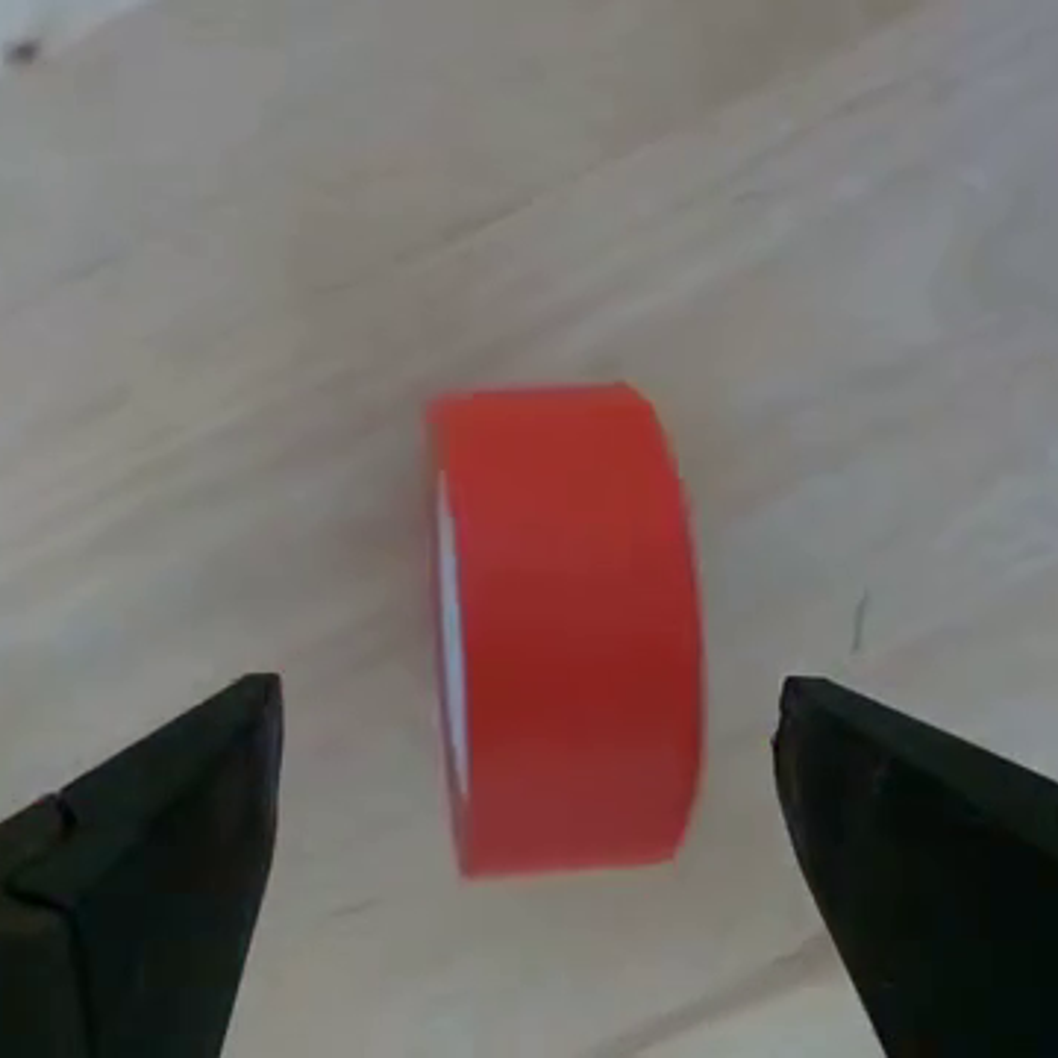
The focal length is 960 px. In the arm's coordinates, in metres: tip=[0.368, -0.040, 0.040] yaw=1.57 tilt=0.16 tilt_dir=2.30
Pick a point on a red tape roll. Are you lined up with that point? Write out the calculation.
Red tape roll: pixel (565, 624)
Going straight down, the gripper lands at: (521, 705)
Error right in the image ≈ 0.001 m
Error up in the image ≈ 0.014 m
Image right, in the arm's axes = (cos(yaw), sin(yaw)) = (cos(1.57), sin(1.57)) = (0.001, 1.000)
Image up, in the arm's axes = (-sin(yaw), cos(yaw)) = (-1.000, 0.001)
Move = error right × image right + error up × image up = 0.001 × (0.001, 1.000) + 0.014 × (-1.000, 0.001) = (-0.014, 0.001) m
Target = tip + move = (0.368, -0.040) + (-0.014, 0.001) = (0.354, -0.039) m
Distance to move = √((-0.014)² + 0.001²) = 0.014 m
Lined up (within 0.02 m)? 0.014 < 0.02, so yes
